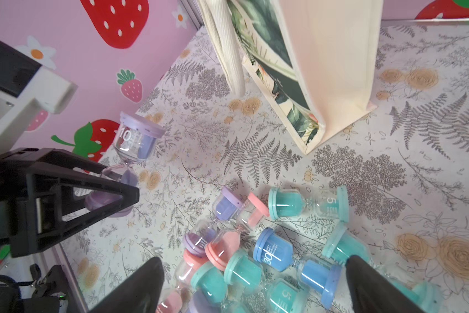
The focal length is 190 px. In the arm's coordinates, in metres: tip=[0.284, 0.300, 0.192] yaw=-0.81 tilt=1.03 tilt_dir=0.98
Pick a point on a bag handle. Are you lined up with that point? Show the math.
Bag handle: at (229, 57)
Where the gripper would land if lowered vertically: (298, 275)
Offset right in the picture ≈ -0.030 m
Offset up in the picture ≈ 0.190 m
Picture right, in the arm's axes = (cos(yaw), sin(yaw)) = (cos(-0.81), sin(-0.81)) = (0.689, -0.724)
Picture up, in the arm's axes = (-sin(yaw), cos(yaw)) = (0.724, 0.689)
Move = offset right * picture right + offset up * picture up = -0.030 * (0.689, -0.724) + 0.190 * (0.724, 0.689) = (0.117, 0.153) m
Target = tip + move = (0.284, 0.300) + (0.117, 0.153) = (0.401, 0.453) m
Distance to move = sqrt(0.117^2 + 0.153^2) = 0.193 m
Lined up (within 0.02 m)? 0.193 >= 0.02, so no
